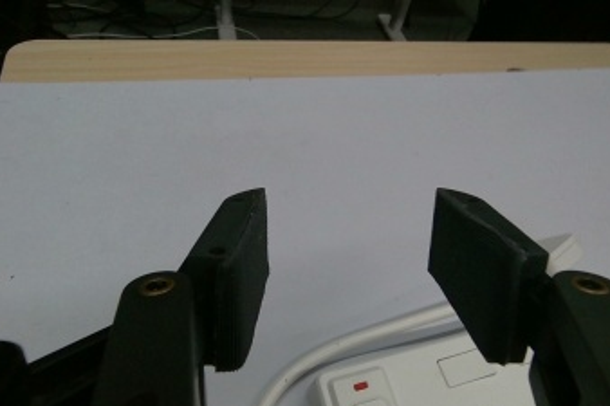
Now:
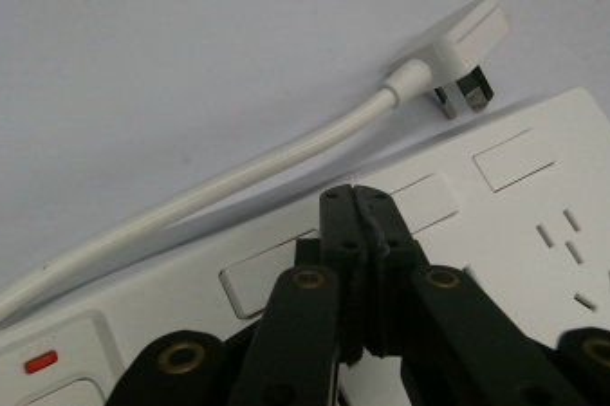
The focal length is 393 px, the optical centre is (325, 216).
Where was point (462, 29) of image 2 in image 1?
[558, 252]
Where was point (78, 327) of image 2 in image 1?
[376, 373]
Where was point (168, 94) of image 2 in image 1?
[387, 261]
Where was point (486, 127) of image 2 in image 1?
hidden
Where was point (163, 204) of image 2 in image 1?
[397, 320]
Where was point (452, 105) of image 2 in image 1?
hidden
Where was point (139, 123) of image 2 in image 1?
[373, 274]
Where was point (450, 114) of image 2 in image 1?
hidden
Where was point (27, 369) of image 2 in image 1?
[356, 388]
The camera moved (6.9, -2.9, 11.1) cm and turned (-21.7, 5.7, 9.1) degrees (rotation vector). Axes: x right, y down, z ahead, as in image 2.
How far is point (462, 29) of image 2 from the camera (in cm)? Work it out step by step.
Same point in image 1: (558, 252)
Lens distortion: small
With the camera's turn undone = (558, 252) rotated by (21.7, -5.7, -9.1) degrees = (510, 67)
Disparity in x = 510 − 462 = 48 px
Pixels from centre = 510 − 325 = 185 px
Depth = (focal length × move right − pixels from centre × move ahead) / disparity = (393 × 6.9 − 185 × 11.1) / 48 = (2711.7 − 2053.5) / 48 = 658.2 / 48 = 13.7 cm
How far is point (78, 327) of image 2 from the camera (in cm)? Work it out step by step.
Same point in image 1: (376, 373)
Lens distortion: small
With the camera's turn undone = (376, 373) rotated by (21.7, -5.7, -9.1) degrees = (345, 210)
Disparity in x = 345 − 78 = 267 px
Pixels from centre = 345 − 325 = 20 px
Depth = (focal length × move right − pixels from centre × move ahead) / disparity = (393 × 6.9 − 20 × 11.1) / 267 = (2711.7 − 222) / 267 = 2489.7 / 267 = 9.3 cm
